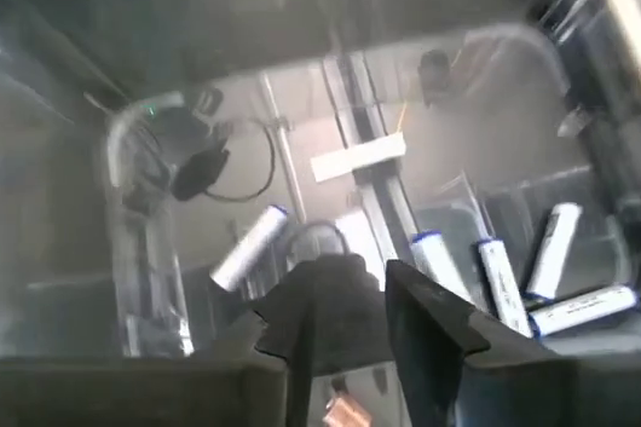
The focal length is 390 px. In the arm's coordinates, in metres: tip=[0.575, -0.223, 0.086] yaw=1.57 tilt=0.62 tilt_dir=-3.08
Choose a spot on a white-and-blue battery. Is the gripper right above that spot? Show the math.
White-and-blue battery: at (436, 264)
Spot straight below the gripper: (339, 293)
Error right in the image ≈ 0.044 m
Error up in the image ≈ 0.013 m
Image right, in the arm's axes = (cos(yaw), sin(yaw)) = (cos(1.57), sin(1.57)) = (0.001, 1.000)
Image up, in the arm's axes = (-sin(yaw), cos(yaw)) = (-1.000, 0.001)
Move = error right · image right + error up · image up = 0.044 · (0.001, 1.000) + 0.013 · (-1.000, 0.001) = (-0.013, 0.044) m
New position = tip + move = (0.575, -0.223) + (-0.013, 0.044) = (0.562, -0.179) m
Length of the move = √((-0.013)² + 0.044²) = 0.046 m
Lined up (within 0.02 m)? 0.046 ≥ 0.02, so no
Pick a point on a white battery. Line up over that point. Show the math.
White battery: at (231, 270)
Spot straight below the gripper: (339, 293)
Error right in the image ≈ -0.050 m
Error up in the image ≈ 0.011 m
Image right, in the arm's axes = (cos(yaw), sin(yaw)) = (cos(1.57), sin(1.57)) = (0.001, 1.000)
Image up, in the arm's axes = (-sin(yaw), cos(yaw)) = (-1.000, 0.001)
Move = error right · image right + error up · image up = -0.050 · (0.001, 1.000) + 0.011 · (-1.000, 0.001) = (-0.011, -0.050) m
New position = tip + move = (0.575, -0.223) + (-0.011, -0.050) = (0.564, -0.273) m
Length of the move = √((-0.011)² + (-0.050)²) = 0.051 m
Lined up already (within 0.02 m)? 0.051 ≥ 0.02, so no
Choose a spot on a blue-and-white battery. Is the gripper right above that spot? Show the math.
Blue-and-white battery: at (565, 214)
Spot straight below the gripper: (339, 293)
Error right in the image ≈ 0.101 m
Error up in the image ≈ 0.034 m
Image right, in the arm's axes = (cos(yaw), sin(yaw)) = (cos(1.57), sin(1.57)) = (0.001, 1.000)
Image up, in the arm's axes = (-sin(yaw), cos(yaw)) = (-1.000, 0.001)
Move = error right · image right + error up · image up = 0.101 · (0.001, 1.000) + 0.034 · (-1.000, 0.001) = (-0.034, 0.101) m
New position = tip + move = (0.575, -0.223) + (-0.034, 0.101) = (0.541, -0.122) m
Length of the move = √((-0.034)² + 0.101²) = 0.107 m
Lined up (within 0.02 m)? 0.107 ≥ 0.02, so no
